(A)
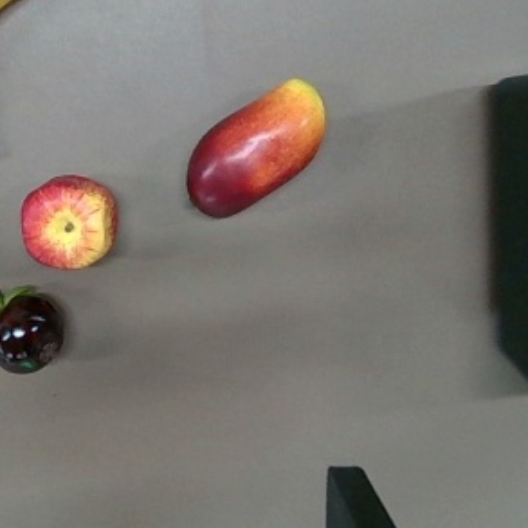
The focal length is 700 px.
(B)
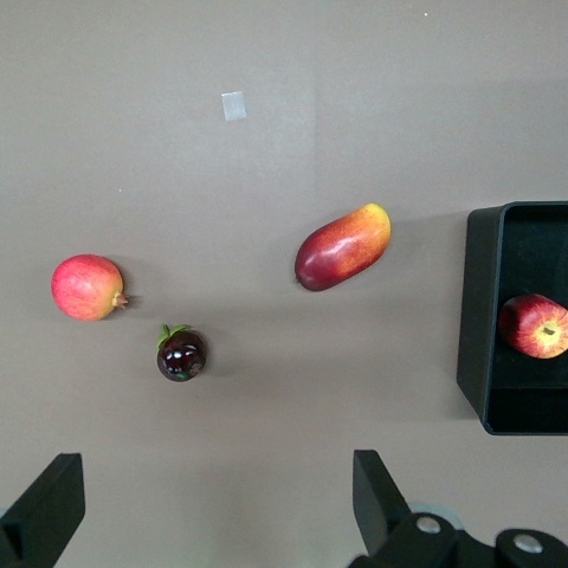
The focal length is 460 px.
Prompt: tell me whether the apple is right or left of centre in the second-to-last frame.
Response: left

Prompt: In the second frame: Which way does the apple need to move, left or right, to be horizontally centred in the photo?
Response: left

